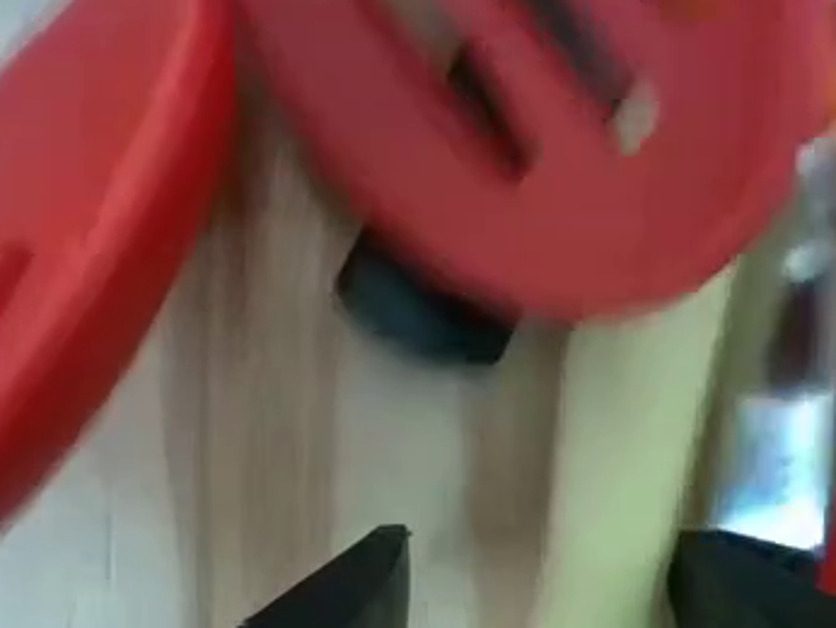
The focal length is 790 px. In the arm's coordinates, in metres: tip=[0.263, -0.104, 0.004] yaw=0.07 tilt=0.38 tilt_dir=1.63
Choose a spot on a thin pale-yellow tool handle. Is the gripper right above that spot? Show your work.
Thin pale-yellow tool handle: at (607, 506)
Where the gripper would land: (545, 562)
Gap right in the image ~ 0.008 m
Gap up in the image ~ 0.008 m
Image right, in the arm's axes = (cos(yaw), sin(yaw)) = (cos(0.07), sin(0.07)) = (0.998, 0.070)
Image up, in the arm's axes = (-sin(yaw), cos(yaw)) = (-0.070, 0.998)
Move = gap right * image right + gap up * image up = 0.008 * (0.998, 0.070) + 0.008 * (-0.070, 0.998) = (0.007, 0.009) m
Goal = tip + move = (0.263, -0.104) + (0.007, 0.009) = (0.270, -0.095) m
Distance to move = sqrt(0.007**2 + 0.009**2) = 0.011 m
Lined up (within 0.02 m)? 0.011 < 0.02, so yes
